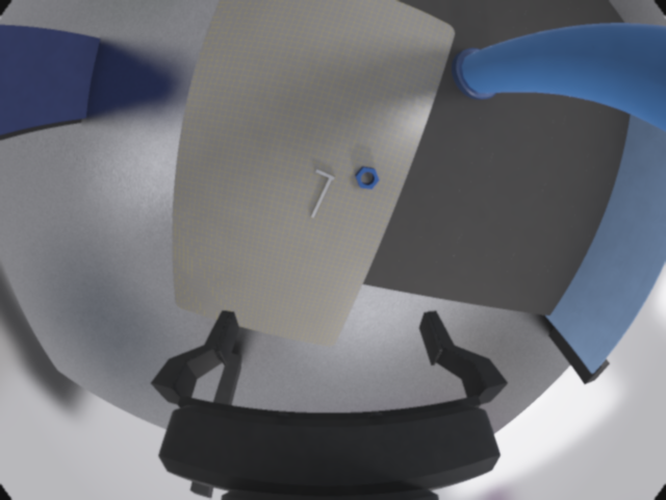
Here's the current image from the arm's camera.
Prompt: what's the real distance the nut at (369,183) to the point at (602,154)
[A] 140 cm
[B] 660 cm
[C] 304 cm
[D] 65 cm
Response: D

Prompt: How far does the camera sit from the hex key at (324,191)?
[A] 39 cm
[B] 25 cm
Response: A

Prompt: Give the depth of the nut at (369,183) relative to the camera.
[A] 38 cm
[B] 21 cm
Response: A

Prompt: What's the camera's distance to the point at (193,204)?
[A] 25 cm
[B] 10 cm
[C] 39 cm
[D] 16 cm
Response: C

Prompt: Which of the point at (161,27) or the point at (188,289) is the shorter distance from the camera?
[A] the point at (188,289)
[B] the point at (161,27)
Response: A

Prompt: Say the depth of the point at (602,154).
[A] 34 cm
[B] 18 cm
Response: A

